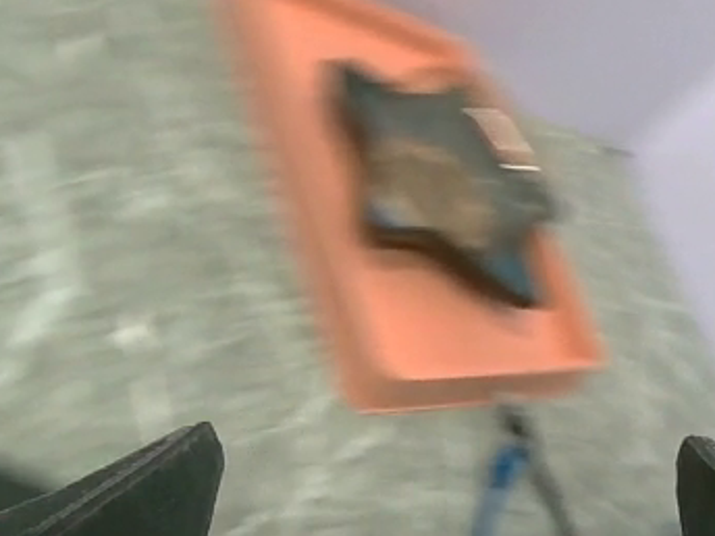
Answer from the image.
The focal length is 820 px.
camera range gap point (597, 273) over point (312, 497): 32 cm
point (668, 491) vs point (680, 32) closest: point (668, 491)
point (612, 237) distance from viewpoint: 81 cm
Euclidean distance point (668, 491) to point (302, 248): 36 cm
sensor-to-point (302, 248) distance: 53 cm
